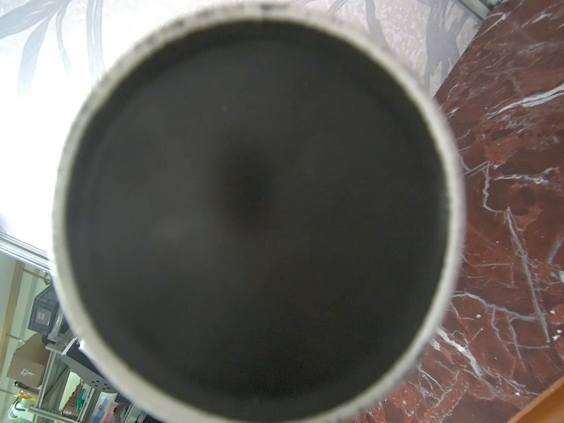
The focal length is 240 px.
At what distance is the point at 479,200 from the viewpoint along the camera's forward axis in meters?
0.34

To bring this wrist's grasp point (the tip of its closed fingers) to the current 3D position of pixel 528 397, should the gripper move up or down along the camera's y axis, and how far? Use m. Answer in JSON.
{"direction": "down", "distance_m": 0.096}

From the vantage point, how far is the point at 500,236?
0.992 feet

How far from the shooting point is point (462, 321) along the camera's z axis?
0.29 metres

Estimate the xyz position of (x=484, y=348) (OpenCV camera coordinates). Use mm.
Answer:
(205, 131, 265)

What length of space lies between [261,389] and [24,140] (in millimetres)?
824

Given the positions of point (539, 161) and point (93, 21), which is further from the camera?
point (93, 21)

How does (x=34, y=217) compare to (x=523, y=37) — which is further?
(x=34, y=217)

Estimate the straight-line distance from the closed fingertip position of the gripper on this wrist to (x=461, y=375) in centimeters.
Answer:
28.7

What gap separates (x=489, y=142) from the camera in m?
0.37

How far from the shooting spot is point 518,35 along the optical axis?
0.42m

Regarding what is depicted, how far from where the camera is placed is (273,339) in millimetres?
74

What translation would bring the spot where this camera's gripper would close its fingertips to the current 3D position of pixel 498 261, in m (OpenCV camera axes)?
(0.251, 0.002, 0.199)

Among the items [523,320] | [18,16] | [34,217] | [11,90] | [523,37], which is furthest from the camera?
[34,217]

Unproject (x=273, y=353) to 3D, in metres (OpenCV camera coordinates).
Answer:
(-0.003, 0.040, 0.072)

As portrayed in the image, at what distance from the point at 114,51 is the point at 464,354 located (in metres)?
0.78

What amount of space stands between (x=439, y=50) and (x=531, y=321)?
0.55 meters

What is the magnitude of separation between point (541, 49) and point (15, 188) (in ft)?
3.61

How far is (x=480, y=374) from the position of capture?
257mm

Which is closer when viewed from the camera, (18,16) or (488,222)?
(488,222)

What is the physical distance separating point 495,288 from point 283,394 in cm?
31.8

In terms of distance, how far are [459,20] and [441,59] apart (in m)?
0.07

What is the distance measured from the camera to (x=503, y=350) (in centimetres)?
25.1

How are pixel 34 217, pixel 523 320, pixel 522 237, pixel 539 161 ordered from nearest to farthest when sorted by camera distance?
pixel 523 320
pixel 522 237
pixel 539 161
pixel 34 217

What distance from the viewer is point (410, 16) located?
1.789ft

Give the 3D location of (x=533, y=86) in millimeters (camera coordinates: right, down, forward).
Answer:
(332, -156, 354)

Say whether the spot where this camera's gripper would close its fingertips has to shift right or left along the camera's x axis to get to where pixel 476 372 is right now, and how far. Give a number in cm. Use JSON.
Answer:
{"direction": "right", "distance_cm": 20.6}
